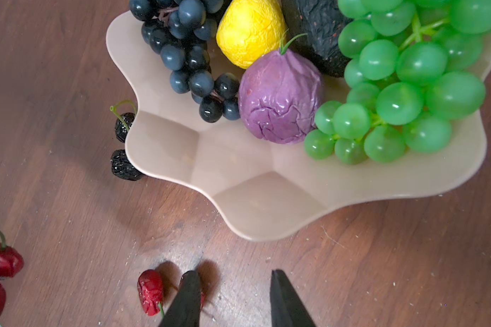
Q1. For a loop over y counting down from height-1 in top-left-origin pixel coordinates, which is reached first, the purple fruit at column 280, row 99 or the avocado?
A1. the purple fruit

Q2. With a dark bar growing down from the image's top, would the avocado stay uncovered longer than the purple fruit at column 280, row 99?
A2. no

